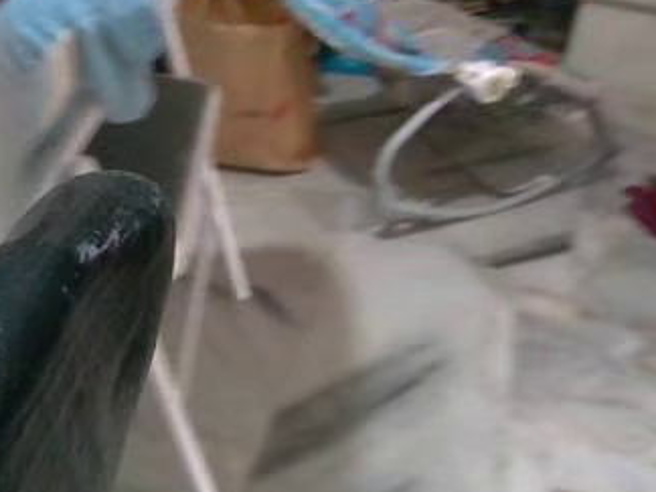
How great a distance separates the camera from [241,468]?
3.463 feet

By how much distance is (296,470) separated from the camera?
1.058 meters

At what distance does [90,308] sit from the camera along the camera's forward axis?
0.248 ft

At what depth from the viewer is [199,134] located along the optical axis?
3.071 feet

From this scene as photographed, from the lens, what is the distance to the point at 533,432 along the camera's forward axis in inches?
44.72

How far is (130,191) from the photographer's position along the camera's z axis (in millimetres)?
95

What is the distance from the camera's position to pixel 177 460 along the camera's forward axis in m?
1.056

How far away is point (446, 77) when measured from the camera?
4.474ft

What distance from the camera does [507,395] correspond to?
118.3cm
